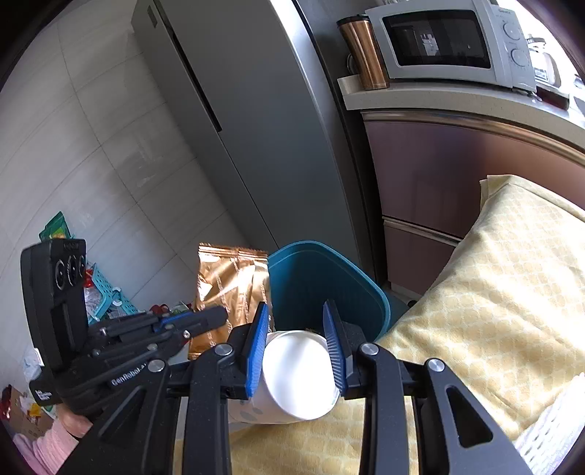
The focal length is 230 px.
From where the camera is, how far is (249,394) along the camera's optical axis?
0.067 m

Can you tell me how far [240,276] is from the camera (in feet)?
0.628

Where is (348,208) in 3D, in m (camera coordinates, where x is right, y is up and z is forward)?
(0.148, 0.123, 0.589)

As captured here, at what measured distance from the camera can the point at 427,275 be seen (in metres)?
0.647

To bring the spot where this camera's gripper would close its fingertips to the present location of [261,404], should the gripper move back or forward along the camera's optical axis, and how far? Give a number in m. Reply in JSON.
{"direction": "back", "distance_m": 0.029}

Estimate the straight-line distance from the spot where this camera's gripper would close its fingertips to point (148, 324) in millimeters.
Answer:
128

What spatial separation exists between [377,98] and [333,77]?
12.4 centimetres

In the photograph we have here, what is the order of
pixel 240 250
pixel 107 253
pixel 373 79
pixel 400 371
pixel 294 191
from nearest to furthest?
pixel 400 371 < pixel 240 250 < pixel 373 79 < pixel 294 191 < pixel 107 253

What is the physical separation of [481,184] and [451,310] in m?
0.246

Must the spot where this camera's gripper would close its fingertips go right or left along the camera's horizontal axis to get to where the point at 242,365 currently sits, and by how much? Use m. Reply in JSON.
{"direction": "left", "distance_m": 0.020}

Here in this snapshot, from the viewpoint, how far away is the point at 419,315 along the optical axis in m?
0.129

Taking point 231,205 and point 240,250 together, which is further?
point 231,205

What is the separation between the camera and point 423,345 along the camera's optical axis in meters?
0.113

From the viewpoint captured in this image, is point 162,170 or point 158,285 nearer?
point 162,170

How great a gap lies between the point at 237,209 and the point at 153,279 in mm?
668

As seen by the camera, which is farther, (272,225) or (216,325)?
(272,225)

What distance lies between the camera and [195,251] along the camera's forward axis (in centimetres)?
129.8

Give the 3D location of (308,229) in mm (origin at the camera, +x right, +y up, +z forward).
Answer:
(53, 86, 811)

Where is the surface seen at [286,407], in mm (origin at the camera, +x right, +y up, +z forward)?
(-4, -77, 92)

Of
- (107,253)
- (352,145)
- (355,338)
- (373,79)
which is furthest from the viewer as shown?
(107,253)

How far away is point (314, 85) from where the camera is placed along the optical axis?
0.386 meters

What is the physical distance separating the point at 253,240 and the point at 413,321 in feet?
4.171

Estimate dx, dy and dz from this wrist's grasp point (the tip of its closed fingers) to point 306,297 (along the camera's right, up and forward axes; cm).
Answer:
(2.0, -3.7, 23.6)

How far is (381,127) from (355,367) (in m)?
0.521

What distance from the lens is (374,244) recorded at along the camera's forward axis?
726 mm

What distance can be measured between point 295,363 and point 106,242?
131.3 cm

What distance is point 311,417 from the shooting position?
9.0cm
